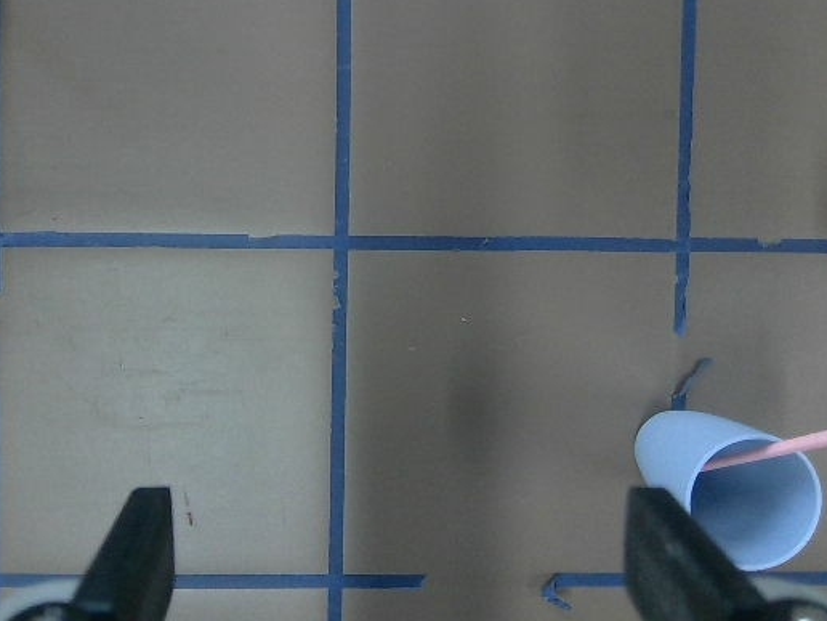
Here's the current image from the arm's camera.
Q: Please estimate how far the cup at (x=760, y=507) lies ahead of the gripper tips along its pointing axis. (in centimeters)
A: 28.5
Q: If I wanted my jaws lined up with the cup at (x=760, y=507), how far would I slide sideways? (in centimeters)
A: right 25.1
